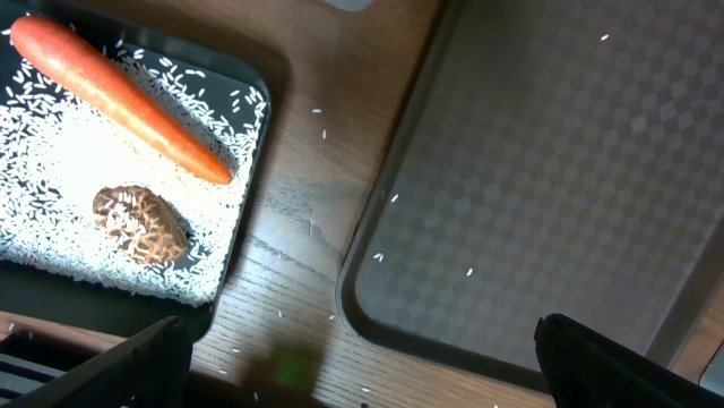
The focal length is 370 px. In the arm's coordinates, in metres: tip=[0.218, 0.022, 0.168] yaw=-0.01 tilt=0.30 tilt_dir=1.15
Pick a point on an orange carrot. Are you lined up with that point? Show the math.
Orange carrot: at (59, 52)
Where the gripper would land: (333, 206)
Error right in the picture ~ -0.156 m
Error up in the picture ~ 0.096 m
Picture right, in the arm's axes = (cos(yaw), sin(yaw)) = (cos(-0.01), sin(-0.01)) = (1.000, -0.010)
Picture up, in the arm's axes = (-sin(yaw), cos(yaw)) = (0.010, 1.000)
Move = error right * picture right + error up * picture up = -0.156 * (1.000, -0.010) + 0.096 * (0.010, 1.000) = (-0.155, 0.098) m
Goal = tip + move = (0.218, 0.022) + (-0.155, 0.098) = (0.063, 0.120) m
Length of the move = sqrt((-0.155)**2 + 0.098**2) = 0.183 m
Lined up (within 0.02 m)? 0.183 >= 0.02, so no
